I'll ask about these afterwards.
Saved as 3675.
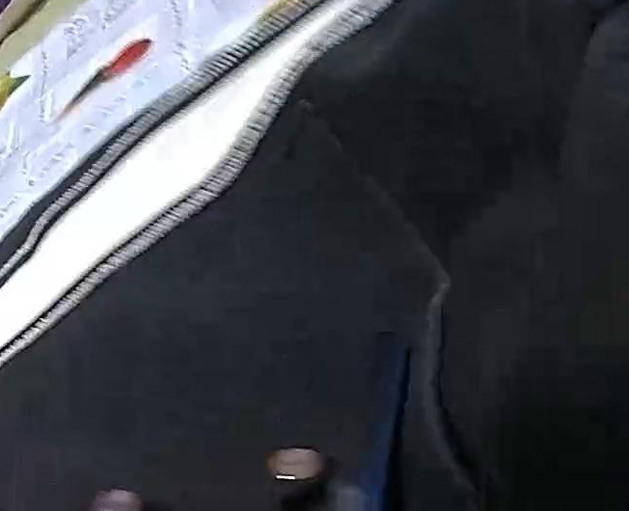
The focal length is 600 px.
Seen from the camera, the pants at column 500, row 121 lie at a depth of 137 millimetres.
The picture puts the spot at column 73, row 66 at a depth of 406 millimetres.
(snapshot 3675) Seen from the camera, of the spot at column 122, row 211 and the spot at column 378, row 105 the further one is the spot at column 122, row 211.
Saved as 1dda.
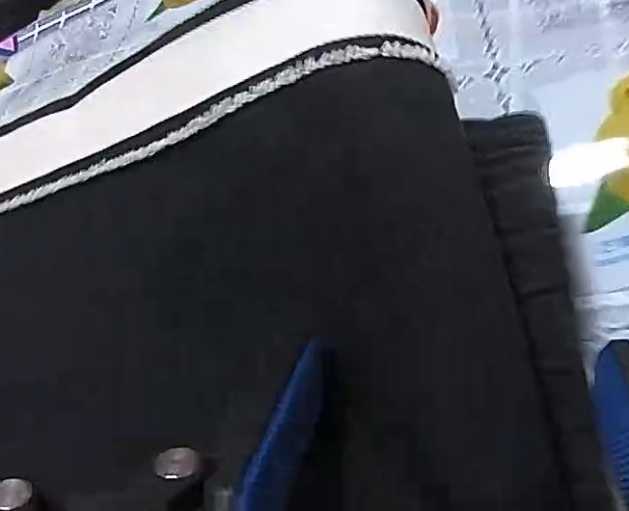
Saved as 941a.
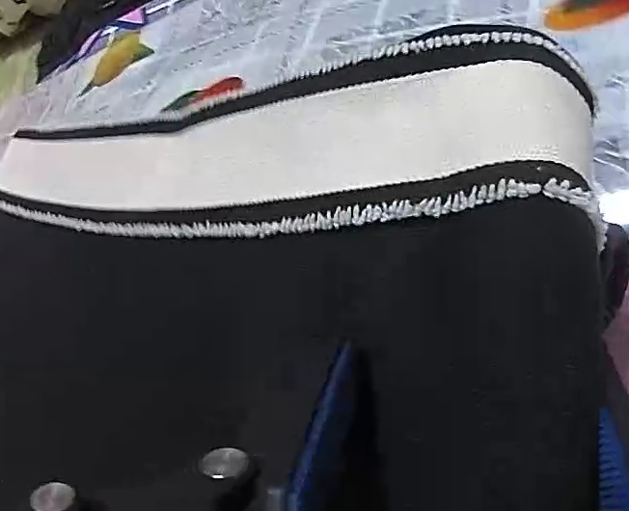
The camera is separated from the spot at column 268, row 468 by 83 millimetres.
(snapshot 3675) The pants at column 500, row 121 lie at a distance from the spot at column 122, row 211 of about 143 millimetres.
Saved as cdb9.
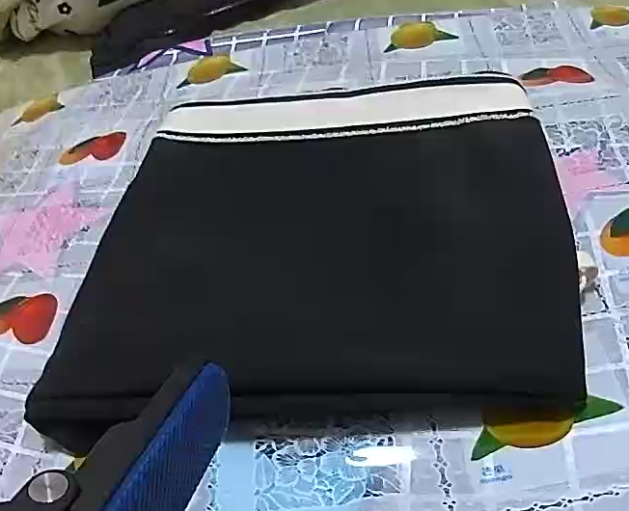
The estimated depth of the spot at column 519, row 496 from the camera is 267 millimetres.
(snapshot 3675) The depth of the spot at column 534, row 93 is 132 millimetres.
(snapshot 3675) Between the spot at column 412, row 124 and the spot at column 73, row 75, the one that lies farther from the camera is the spot at column 73, row 75.
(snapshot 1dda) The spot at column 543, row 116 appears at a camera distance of 204 millimetres.
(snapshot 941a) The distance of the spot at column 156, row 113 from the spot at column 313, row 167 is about 245 millimetres.
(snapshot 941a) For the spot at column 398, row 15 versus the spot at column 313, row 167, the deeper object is the spot at column 398, row 15.
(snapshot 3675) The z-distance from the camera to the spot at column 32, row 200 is 322 millimetres.
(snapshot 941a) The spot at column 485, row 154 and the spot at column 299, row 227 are 49 millimetres apart.
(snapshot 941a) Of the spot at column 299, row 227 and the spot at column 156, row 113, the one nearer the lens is the spot at column 299, row 227.
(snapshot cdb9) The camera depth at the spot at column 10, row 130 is 699 millimetres.
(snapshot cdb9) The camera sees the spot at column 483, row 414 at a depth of 309 millimetres.
